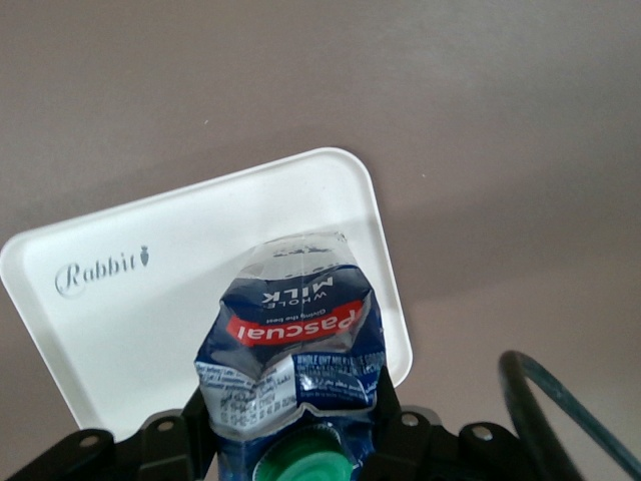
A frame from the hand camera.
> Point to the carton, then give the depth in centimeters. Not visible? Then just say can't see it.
(295, 346), 12.7 centimetres
